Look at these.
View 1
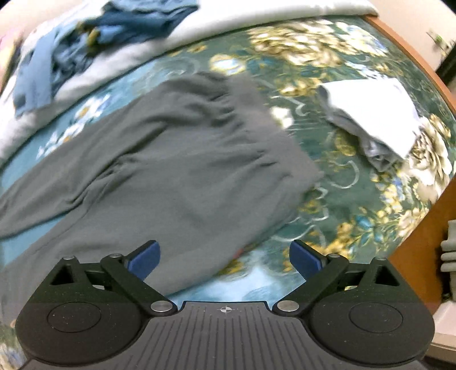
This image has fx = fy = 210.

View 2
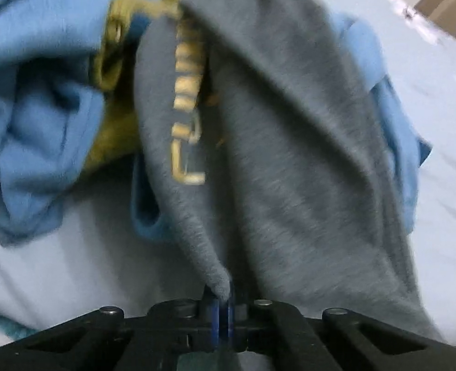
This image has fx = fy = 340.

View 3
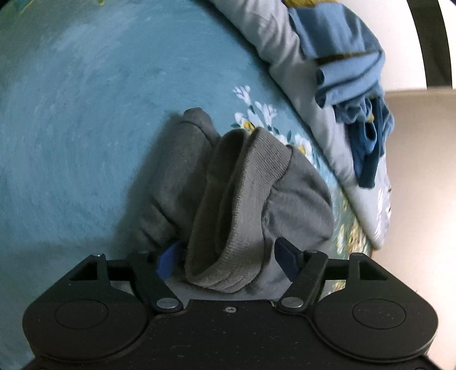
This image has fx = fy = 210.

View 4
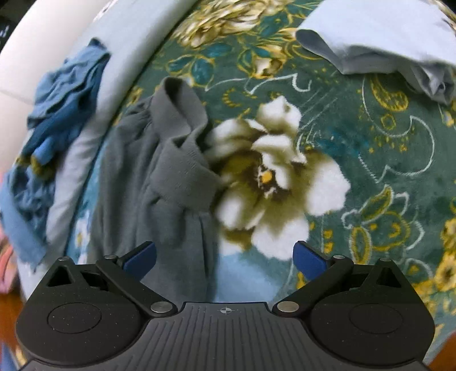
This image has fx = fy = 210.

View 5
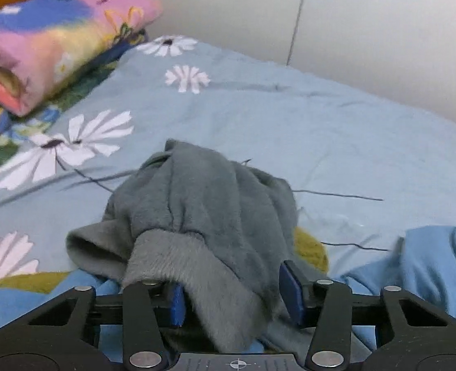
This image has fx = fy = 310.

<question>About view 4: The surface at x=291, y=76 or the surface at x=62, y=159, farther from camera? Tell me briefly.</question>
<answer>The surface at x=62, y=159 is further.</answer>
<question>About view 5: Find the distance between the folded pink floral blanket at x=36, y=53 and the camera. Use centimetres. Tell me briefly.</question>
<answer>53.5 centimetres from the camera.</answer>
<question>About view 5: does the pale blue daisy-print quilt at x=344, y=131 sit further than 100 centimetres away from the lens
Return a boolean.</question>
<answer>false</answer>
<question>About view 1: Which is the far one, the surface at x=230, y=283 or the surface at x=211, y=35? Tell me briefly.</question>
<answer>The surface at x=211, y=35, by depth.</answer>
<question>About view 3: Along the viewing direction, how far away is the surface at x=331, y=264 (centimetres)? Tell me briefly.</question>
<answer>The depth is 8.7 centimetres.</answer>
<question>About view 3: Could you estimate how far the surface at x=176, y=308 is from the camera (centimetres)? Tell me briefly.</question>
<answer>The depth is 5.6 centimetres.</answer>
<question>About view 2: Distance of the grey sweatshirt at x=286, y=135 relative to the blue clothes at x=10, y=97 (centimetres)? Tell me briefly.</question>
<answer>Around 14.3 centimetres, point to point.</answer>
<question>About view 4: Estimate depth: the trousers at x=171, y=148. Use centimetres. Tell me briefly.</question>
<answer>The depth is 21.0 centimetres.</answer>
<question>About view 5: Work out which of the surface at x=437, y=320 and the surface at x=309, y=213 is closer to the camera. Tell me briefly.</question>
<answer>Pretty sure it's the surface at x=437, y=320.</answer>
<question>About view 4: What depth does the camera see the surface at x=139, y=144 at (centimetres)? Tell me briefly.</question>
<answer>Somewhere near 25.9 centimetres.</answer>
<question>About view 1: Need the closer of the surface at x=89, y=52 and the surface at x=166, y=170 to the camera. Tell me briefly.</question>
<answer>The surface at x=166, y=170.</answer>
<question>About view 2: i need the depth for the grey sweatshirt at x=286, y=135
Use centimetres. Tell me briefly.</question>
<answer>14.2 centimetres or so.</answer>
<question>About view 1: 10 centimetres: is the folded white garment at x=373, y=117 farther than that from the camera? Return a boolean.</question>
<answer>true</answer>
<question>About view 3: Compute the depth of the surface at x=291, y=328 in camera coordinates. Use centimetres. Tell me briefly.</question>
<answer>4.8 centimetres, roughly.</answer>
